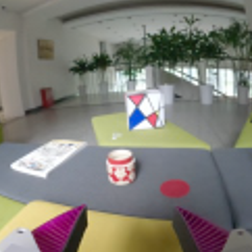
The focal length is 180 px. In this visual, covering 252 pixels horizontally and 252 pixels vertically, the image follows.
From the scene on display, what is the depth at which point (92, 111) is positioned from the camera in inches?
153.42

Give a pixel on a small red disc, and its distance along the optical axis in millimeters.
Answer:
(176,186), 522 millimeters

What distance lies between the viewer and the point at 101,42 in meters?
8.827

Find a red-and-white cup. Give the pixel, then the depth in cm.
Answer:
(121, 165), 53.6 cm

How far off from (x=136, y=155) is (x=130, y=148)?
74mm

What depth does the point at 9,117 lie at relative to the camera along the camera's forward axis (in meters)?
4.578

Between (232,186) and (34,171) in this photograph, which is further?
(34,171)

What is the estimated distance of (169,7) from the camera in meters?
4.843

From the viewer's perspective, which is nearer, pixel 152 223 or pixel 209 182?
pixel 152 223

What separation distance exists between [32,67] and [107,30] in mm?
4225

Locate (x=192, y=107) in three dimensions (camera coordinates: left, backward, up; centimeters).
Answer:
(-131.9, -345.0, 38.8)

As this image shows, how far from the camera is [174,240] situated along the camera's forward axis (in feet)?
0.964

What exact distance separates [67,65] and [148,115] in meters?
6.163

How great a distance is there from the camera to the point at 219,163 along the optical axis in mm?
620

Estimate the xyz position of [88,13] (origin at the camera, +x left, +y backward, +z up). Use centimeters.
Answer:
(131.5, -539.9, 396.6)

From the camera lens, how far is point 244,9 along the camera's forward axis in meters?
3.978

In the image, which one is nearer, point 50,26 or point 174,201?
point 174,201

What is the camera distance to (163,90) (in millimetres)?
3726

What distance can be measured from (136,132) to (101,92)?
571.1 centimetres

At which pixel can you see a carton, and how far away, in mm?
[146,111], 1037 mm
